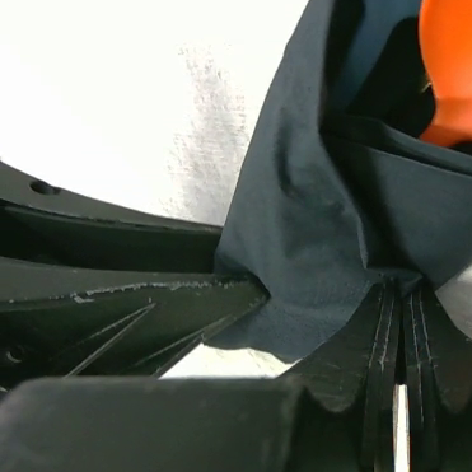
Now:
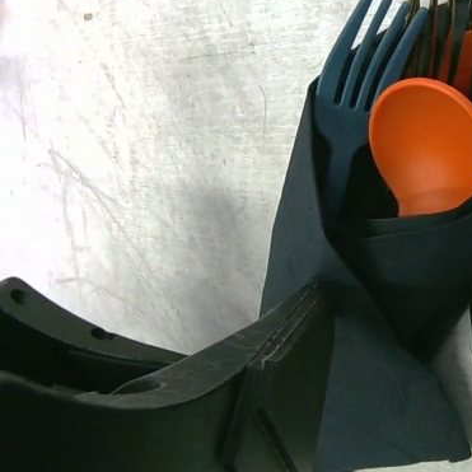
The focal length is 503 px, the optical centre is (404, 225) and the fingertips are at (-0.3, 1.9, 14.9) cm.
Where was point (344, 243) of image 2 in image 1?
[346, 147]
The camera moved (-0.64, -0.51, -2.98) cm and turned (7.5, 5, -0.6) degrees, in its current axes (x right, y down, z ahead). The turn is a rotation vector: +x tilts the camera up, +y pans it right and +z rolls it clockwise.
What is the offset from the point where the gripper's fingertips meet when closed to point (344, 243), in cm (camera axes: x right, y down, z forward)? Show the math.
In image 1: (346, 147)
Lens distortion: small
Corrected for the turn = (346, 147) rotated by (-7.5, -5, 0.6) degrees = (302, 212)
Shift in x = 302 - 344 = -42 px
Pixels from centre = 302 - 404 = -102 px
Depth = (focal length * move right - pixels from centre * move ahead) / shift = (503 * (-0.64) - (-102) * (-2.98)) / (-42) = (-321.92 - 303.96) / (-42) = -625.88 / (-42) = 14.9 cm
Right of the camera = (x - centre x) * depth / focal length = (344 - 404) * 14.9 / 503 = -1.8 cm
Down from the camera = (y - centre y) * depth / focal length = (243 - 225) * 14.9 / 503 = 0.5 cm
Offset = (right, down, depth) - fingertips = (-1.8, 0.5, 14.9) - (-0.3, 1.9, 14.9) = (-1.5, -1.4, 0.0) cm
Would closing now pinch that exact spot? maybe
